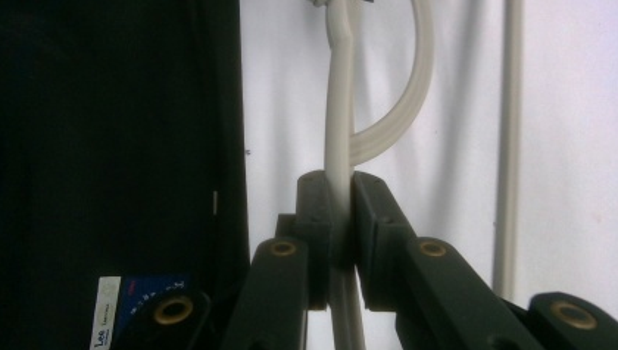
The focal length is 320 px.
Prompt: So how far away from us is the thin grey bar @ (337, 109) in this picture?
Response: 0.09 m

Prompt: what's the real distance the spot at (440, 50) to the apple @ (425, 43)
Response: apple not found

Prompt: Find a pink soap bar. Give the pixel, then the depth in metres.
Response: not found

